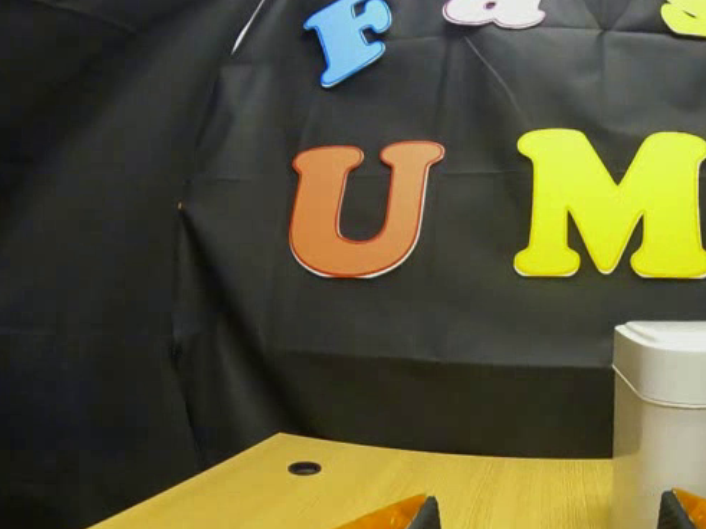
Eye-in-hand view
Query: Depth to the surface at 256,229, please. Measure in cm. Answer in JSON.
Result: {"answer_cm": 88.9}
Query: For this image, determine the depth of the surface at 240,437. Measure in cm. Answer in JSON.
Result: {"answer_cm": 87.4}
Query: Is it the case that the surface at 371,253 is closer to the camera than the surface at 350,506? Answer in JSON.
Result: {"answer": false}
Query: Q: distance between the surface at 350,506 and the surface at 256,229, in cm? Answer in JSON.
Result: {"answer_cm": 58.6}
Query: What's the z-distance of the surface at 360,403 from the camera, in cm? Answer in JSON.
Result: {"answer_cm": 74.9}
